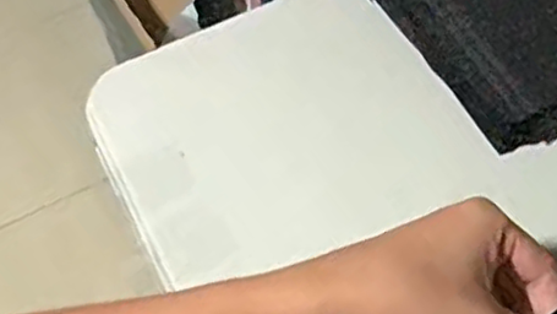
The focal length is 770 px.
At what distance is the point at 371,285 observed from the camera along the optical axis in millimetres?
352

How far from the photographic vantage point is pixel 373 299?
349 millimetres

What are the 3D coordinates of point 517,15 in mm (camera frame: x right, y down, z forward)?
(170, -101, 527)

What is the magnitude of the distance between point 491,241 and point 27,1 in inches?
65.83

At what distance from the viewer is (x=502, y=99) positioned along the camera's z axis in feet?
1.636

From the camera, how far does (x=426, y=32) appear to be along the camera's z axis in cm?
54.3

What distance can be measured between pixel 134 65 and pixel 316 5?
5.55 inches

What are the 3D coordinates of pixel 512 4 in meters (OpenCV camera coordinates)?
(0.169, -0.110, 0.533)

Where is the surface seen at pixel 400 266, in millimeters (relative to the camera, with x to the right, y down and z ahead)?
(57, 51, 357)

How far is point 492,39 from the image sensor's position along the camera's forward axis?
522 mm

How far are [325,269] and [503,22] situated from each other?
0.262 metres

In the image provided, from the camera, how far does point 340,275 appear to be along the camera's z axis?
35.5 centimetres

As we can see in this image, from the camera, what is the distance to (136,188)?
0.501 m

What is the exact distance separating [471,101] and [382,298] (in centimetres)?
20.0

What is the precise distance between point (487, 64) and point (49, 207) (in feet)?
3.738

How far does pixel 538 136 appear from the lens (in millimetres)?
474

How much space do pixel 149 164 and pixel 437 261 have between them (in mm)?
223

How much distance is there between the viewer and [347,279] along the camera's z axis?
35.3 centimetres
